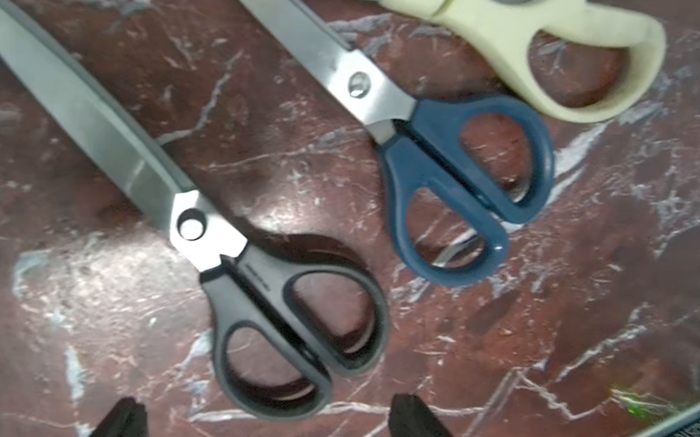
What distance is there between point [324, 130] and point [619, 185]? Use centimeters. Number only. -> 14.4
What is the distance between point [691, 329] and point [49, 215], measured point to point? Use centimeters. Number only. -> 33.0
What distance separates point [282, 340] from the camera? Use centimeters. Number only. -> 14.5
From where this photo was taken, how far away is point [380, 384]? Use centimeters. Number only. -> 19.2
